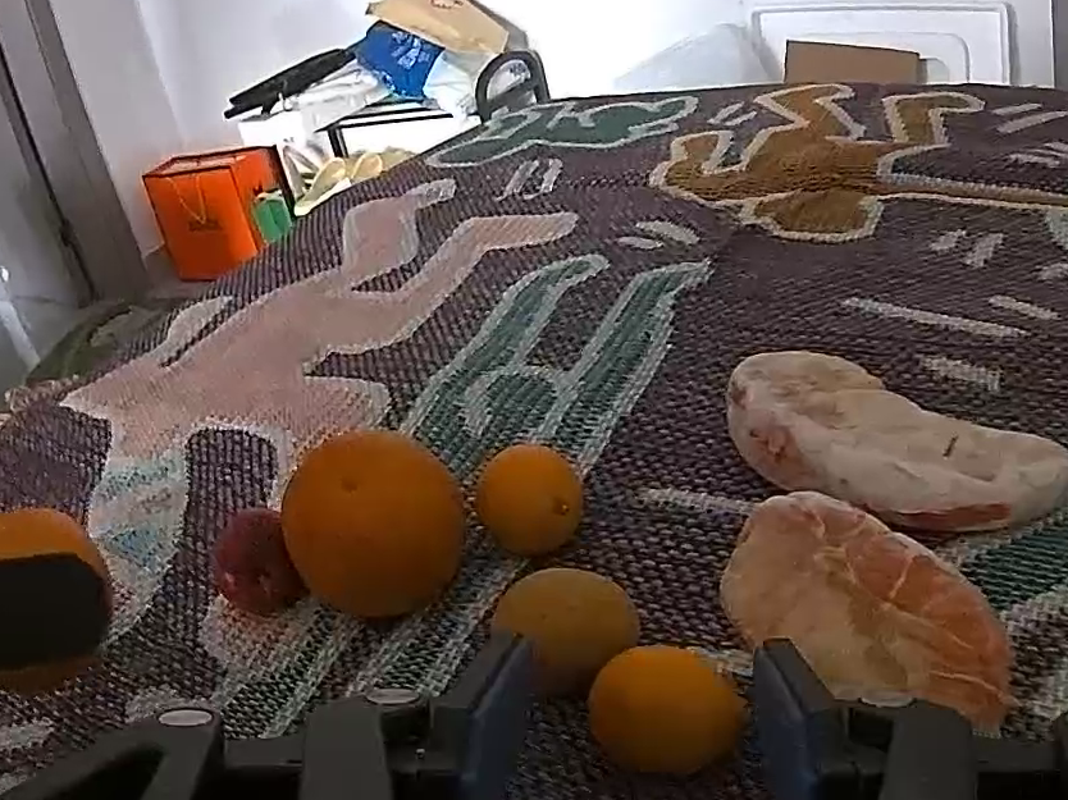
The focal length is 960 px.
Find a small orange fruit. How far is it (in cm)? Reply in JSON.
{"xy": [662, 711], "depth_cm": 15.4}
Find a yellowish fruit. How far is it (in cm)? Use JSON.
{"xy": [578, 618], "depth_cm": 17.3}
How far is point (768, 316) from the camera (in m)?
0.278
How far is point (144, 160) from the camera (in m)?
2.379
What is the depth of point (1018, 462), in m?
0.192
